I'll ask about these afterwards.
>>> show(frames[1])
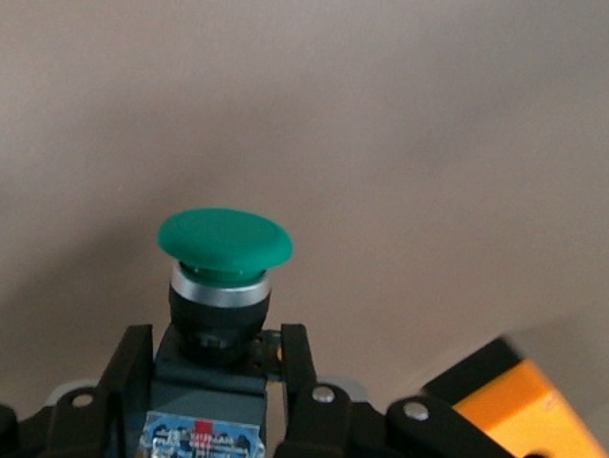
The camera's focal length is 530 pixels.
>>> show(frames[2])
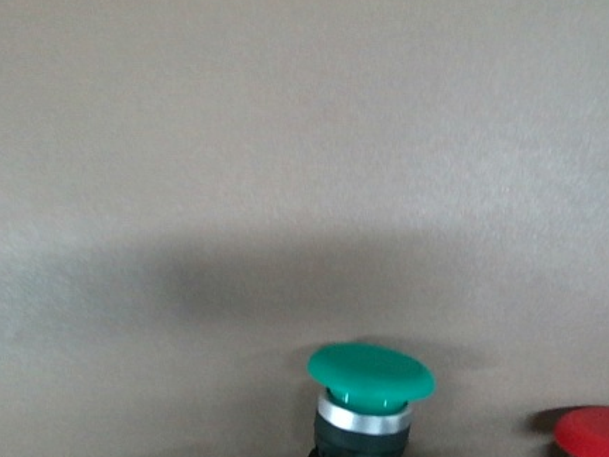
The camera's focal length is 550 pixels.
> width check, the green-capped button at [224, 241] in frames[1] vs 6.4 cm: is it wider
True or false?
false
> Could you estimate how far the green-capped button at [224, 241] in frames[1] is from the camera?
~13.9 cm
